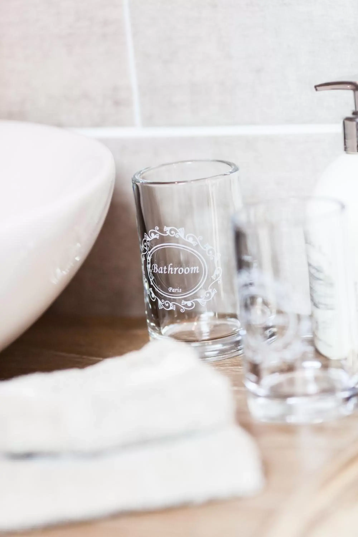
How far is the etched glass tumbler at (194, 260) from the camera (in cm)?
82.7
